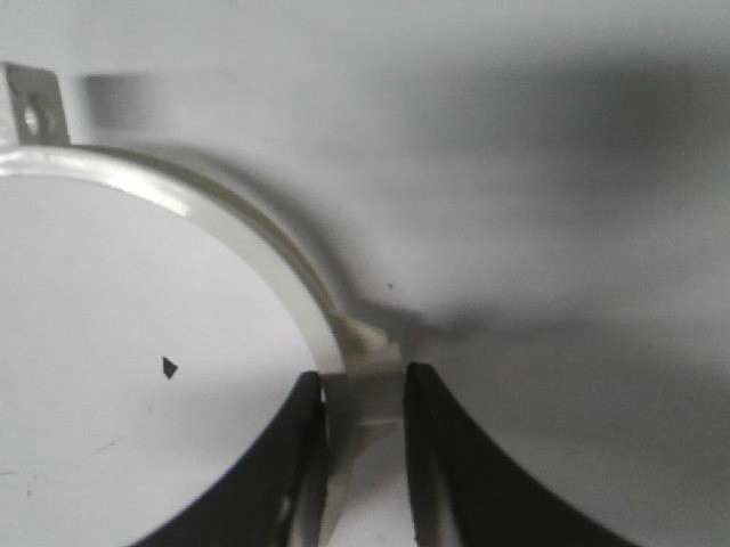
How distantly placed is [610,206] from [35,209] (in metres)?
0.140

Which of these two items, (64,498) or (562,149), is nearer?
(562,149)

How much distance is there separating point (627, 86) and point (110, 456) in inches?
6.28

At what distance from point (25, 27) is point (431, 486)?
13.3 centimetres

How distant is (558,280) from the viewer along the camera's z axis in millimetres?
139

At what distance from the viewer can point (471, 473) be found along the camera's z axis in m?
0.075

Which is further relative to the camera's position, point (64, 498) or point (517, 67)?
point (64, 498)

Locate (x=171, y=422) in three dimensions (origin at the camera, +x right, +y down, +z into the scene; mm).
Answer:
(-50, 43, 149)

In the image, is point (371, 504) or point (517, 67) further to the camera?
point (371, 504)

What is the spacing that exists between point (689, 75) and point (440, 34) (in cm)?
5.8

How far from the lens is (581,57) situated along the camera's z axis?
13.0 cm

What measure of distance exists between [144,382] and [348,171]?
0.250ft

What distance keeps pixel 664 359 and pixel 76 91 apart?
157 millimetres

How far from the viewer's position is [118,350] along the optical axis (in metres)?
0.145

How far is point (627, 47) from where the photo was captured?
0.423 feet

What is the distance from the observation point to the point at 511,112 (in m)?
0.132

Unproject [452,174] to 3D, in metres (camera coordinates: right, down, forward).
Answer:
(0.022, -0.021, 0.135)

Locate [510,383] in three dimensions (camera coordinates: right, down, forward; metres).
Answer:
(0.038, 0.032, 0.144)

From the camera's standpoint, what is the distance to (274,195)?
13.6 centimetres

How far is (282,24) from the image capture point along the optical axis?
12.9 cm

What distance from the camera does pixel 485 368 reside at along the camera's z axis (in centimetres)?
14.4
